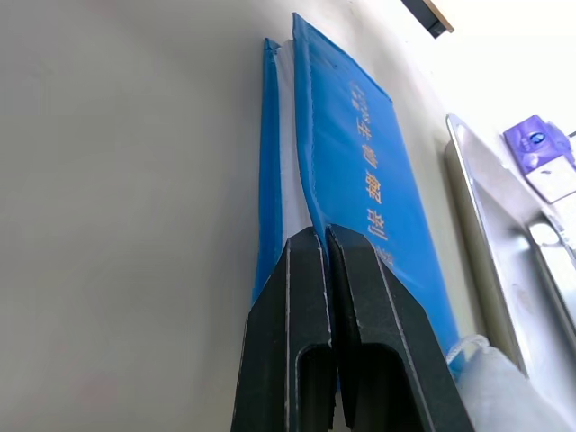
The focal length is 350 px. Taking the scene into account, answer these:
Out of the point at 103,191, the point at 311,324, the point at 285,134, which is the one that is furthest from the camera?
the point at 285,134

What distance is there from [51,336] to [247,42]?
0.523ft

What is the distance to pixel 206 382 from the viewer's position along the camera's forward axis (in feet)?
0.280

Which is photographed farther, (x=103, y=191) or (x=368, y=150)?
(x=368, y=150)

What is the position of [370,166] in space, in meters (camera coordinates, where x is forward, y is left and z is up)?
(0.147, -0.035, 0.019)

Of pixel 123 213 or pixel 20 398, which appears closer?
pixel 20 398

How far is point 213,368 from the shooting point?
0.088 meters

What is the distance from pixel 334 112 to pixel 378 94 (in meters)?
0.069

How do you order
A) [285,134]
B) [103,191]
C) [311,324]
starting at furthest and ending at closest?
1. [285,134]
2. [103,191]
3. [311,324]

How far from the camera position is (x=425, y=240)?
154 mm

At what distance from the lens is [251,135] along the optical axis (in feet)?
0.469

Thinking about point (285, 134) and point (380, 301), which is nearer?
point (380, 301)

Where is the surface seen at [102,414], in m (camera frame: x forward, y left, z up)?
(0.070, 0.037, -0.041)

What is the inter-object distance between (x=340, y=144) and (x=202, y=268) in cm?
7.2

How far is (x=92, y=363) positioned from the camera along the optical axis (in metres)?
0.073

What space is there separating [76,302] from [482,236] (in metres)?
0.227

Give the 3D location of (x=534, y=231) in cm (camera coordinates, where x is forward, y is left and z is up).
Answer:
(38.3, -27.3, -2.2)

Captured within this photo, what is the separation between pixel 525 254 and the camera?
1.148 ft

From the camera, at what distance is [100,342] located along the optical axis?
75mm

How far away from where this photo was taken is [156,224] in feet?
0.317

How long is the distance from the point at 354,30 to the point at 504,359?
0.302 m

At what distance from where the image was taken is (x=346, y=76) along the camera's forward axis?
179 mm
